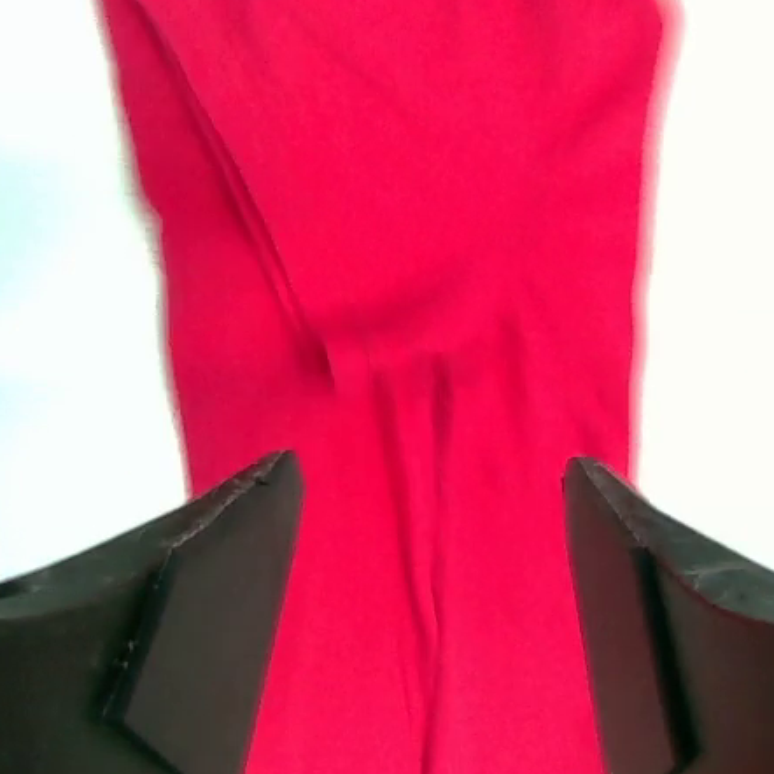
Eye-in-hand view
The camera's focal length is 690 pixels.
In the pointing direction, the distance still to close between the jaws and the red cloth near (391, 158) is 16.6 cm.
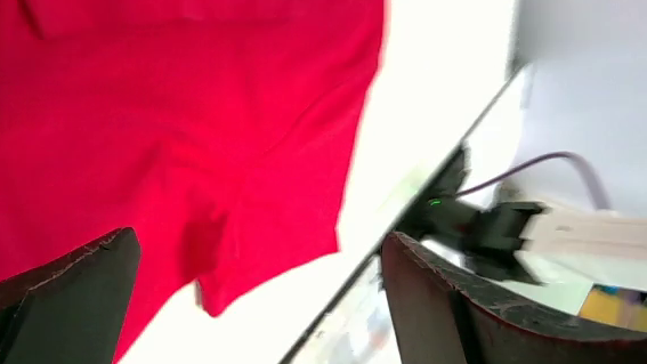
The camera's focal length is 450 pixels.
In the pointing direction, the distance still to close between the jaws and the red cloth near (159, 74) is 10.0 cm.
